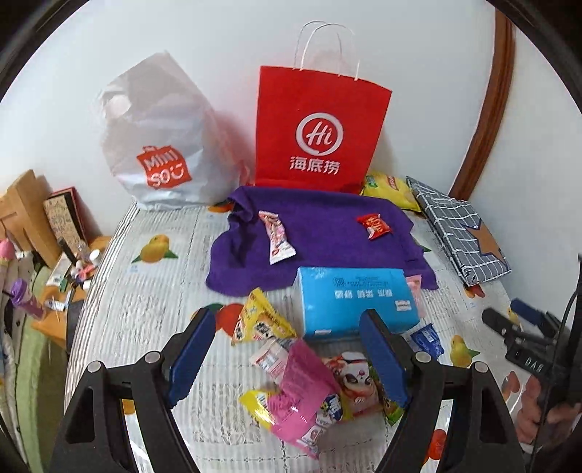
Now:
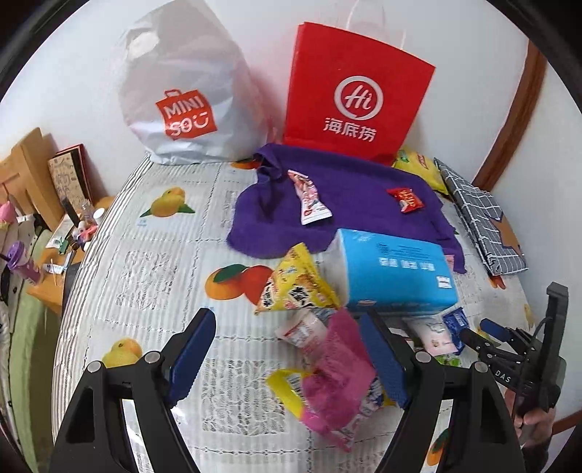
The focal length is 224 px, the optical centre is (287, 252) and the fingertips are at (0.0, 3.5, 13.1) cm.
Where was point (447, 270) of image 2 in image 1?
[408, 293]
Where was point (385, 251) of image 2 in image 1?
[341, 284]
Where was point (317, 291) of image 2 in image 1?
[277, 325]
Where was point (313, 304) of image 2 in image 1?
[276, 336]
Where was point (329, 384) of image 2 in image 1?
[289, 402]
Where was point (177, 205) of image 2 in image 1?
[163, 251]
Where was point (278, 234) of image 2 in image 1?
[249, 275]
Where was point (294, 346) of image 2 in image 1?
[264, 371]
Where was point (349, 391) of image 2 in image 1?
[306, 407]
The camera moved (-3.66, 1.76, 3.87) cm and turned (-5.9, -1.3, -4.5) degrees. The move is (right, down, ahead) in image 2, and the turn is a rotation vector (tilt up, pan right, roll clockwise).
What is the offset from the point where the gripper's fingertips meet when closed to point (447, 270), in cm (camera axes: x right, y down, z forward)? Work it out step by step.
In image 1: (408, 293)
Lens distortion: too large to triangulate
Depth by eye: about 22.6 cm
Right of the camera: about 19.9 cm
Down from the camera: about 2.2 cm
Offset = (right, down, depth) - fingertips = (19.9, 2.2, 22.6) - (0.0, 3.5, 13.1) = (19.9, -1.3, 9.5) cm
Between the fingers? no
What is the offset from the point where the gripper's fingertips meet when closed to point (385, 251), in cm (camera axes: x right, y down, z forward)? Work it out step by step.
In image 1: (341, 284)
Lens distortion: too large to triangulate
Depth by eye: about 22.3 cm
Right of the camera: about 10.5 cm
Down from the camera: about -0.1 cm
Offset = (right, down, depth) - fingertips = (10.5, -0.1, 22.3) - (0.0, 3.5, 13.1) = (10.5, -3.6, 9.2) cm
Between the fingers? no
